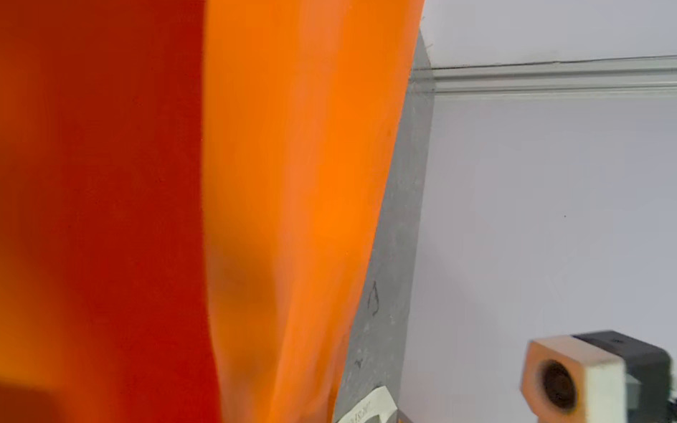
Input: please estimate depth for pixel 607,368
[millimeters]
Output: 210 millimeters or so.
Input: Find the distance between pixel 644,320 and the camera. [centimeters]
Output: Estimated at 72.3 centimeters.
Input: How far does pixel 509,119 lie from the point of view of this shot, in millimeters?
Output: About 786 millimeters.
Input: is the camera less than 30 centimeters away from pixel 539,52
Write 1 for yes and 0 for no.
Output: 0
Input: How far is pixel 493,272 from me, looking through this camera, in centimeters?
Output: Approximately 77.2 centimeters.
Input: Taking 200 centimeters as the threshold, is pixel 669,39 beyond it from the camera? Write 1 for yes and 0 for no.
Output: 0
